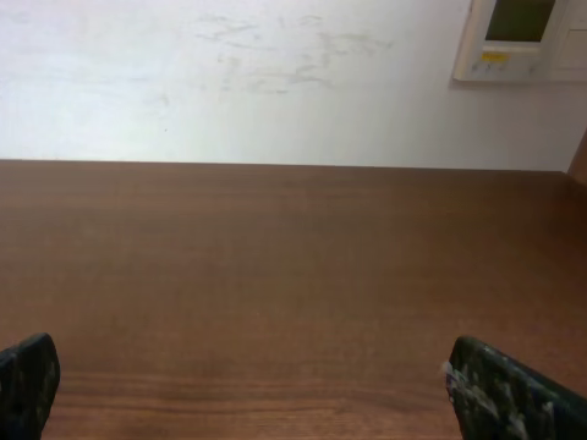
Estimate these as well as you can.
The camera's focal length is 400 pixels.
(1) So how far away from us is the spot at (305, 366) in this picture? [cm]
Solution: About 30.1 cm from the camera.
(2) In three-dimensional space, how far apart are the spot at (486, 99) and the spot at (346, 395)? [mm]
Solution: That's roughly 518 mm.
